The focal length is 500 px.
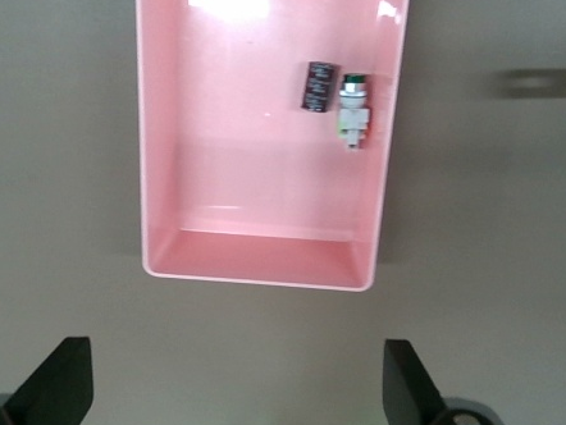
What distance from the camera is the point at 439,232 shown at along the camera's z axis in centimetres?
61.2

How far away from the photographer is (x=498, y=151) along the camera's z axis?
57.5cm

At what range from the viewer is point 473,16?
524 mm

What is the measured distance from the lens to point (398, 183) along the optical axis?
59.2cm

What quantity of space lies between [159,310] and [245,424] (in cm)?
21.2

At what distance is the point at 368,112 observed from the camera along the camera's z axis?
529mm

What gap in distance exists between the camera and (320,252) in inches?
23.45

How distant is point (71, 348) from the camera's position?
0.461 feet

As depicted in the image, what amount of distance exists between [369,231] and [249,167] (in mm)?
162

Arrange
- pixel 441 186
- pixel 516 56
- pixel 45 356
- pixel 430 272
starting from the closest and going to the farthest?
pixel 516 56, pixel 441 186, pixel 430 272, pixel 45 356

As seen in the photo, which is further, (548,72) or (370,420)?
(370,420)

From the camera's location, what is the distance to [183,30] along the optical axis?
21.17 inches

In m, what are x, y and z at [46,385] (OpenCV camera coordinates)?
(-0.058, 0.043, 0.122)

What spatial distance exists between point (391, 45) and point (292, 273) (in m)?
0.26

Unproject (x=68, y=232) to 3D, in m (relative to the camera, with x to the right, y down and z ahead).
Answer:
(-0.274, 0.025, 0.627)

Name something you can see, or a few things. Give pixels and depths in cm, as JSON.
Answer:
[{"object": "dark maroon-black block", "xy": [319, 86], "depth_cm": 53.9}]

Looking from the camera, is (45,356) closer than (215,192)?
No

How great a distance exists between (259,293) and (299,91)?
26.3cm
